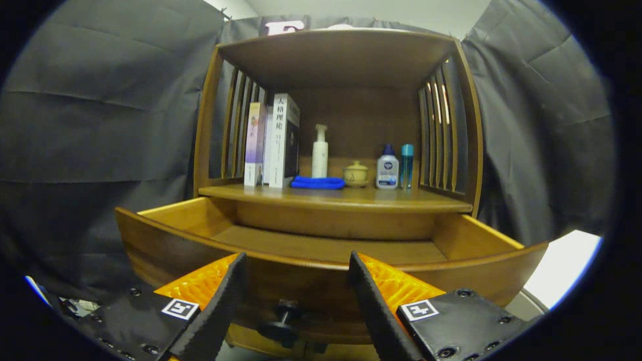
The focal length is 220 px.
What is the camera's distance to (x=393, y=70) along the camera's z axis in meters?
0.497

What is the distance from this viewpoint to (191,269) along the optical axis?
187mm

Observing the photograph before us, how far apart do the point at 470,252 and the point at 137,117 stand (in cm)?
117.8

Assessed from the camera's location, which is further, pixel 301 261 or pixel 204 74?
pixel 204 74

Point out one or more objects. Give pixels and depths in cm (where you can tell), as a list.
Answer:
- top board (338, 50): 41.9 cm
- small ceramic jar (356, 174): 58.8 cm
- countertop (273, 194)
- slim teal bottle (407, 166): 57.2 cm
- folded blue cloth (317, 183): 53.9 cm
- white pump bottle (320, 152): 58.9 cm

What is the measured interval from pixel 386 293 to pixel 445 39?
1.658 ft

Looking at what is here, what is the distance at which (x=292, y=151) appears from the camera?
1.919 ft

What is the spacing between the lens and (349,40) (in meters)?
0.368

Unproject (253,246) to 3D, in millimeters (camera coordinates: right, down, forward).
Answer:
(-128, 149, 386)

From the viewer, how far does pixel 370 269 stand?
12.1cm

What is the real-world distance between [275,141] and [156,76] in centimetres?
82.1

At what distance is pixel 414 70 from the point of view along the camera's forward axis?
475mm

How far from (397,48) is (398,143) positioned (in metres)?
0.349

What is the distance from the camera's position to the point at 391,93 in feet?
2.134

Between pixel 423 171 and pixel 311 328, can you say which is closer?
pixel 311 328

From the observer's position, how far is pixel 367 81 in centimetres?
59.3

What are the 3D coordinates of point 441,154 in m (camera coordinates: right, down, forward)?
(0.305, -0.072, 0.481)

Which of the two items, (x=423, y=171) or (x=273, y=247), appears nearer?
(x=273, y=247)
